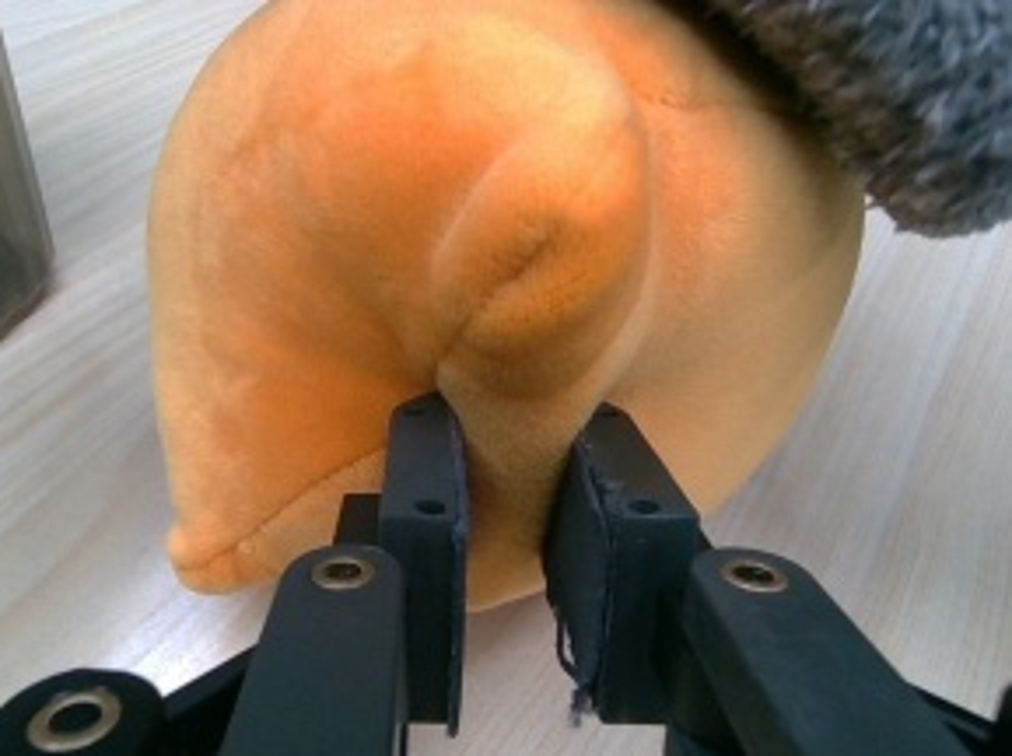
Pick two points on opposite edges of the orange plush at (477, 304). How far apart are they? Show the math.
True size ≈ 10.4 cm
Edges: (152, 304), (842, 304)
Size in the image = 842 − 152 = 690 px
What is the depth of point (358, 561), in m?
0.073
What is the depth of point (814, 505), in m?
0.188
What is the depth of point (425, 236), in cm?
8.9
